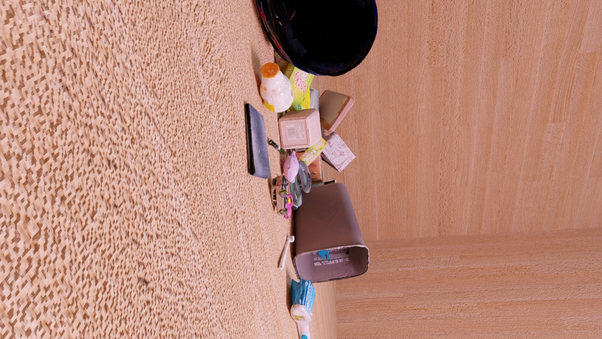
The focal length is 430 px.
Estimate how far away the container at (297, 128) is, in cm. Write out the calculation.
Edge pixels: (278, 128), (320, 128)
Real size across the line of sight ≈ 10.7 cm
Size in the image = 320 - 278 = 42 px
Distance = focal length × real size / size in the image = 430 × 10.7 / 42 = 109.5 cm
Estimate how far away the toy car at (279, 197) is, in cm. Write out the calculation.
Edge pixels: (281, 175), (285, 218)
Real size across the line of sight ≈ 8.9 cm
Size in the image = √((285 - 281)² + (218 - 175)²) = 43 px
Distance = focal length × real size / size in the image = 430 × 8.9 / 43 = 89.0 cm
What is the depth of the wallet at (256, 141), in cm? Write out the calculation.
Edge pixels: (253, 106), (258, 177)
Real size across the line of sight ≈ 12.2 cm
Size in the image = √((258 - 253)² + (177 - 106)²) = 71 px
Distance = focal length × real size / size in the image = 430 × 12.2 / 71 = 73.9 cm
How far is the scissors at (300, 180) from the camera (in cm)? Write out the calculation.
Edge pixels: (307, 164), (292, 208)
Real size across the line of sight ≈ 12.0 cm
Size in the image = √((307 - 292)² + (208 - 164)²) = 46 px
Distance = focal length × real size / size in the image = 430 × 12.0 / 46 = 112.2 cm
